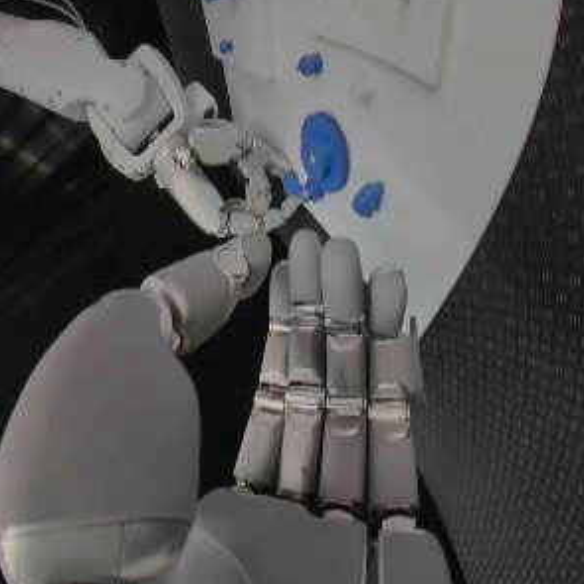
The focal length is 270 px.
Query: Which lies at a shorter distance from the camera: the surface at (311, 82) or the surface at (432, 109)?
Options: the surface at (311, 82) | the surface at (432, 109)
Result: the surface at (432, 109)
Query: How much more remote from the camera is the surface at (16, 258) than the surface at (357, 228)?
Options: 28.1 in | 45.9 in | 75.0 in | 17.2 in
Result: 28.1 in
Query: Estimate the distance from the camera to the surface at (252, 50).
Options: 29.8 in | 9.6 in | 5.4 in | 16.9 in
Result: 9.6 in
